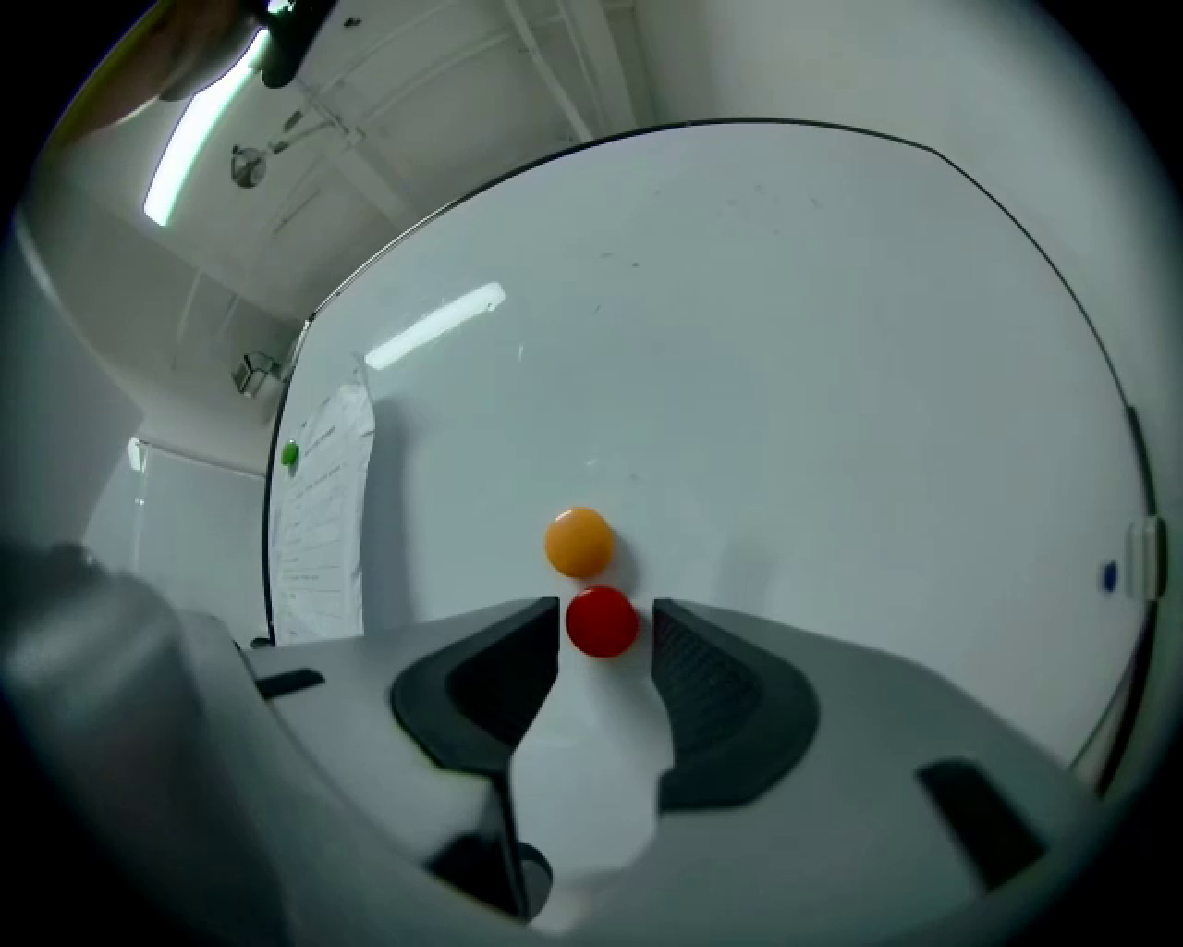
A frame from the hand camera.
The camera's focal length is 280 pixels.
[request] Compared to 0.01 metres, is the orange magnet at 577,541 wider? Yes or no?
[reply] yes
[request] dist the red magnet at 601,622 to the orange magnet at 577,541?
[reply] Roughly 0.032 metres.
